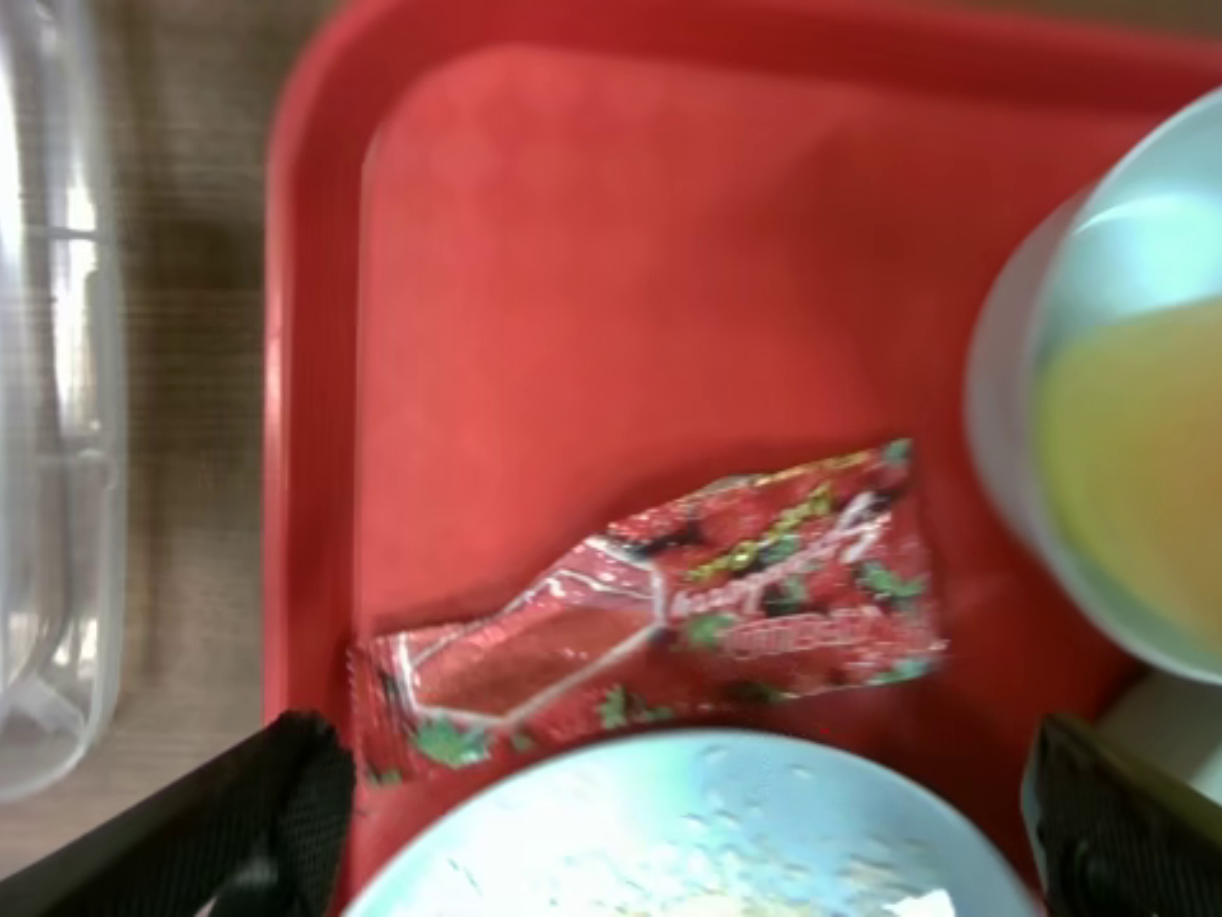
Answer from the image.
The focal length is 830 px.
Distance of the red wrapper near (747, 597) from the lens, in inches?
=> 8.0 inches
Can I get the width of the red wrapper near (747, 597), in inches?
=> 2.0 inches
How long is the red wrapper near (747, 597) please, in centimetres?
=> 14.1 centimetres
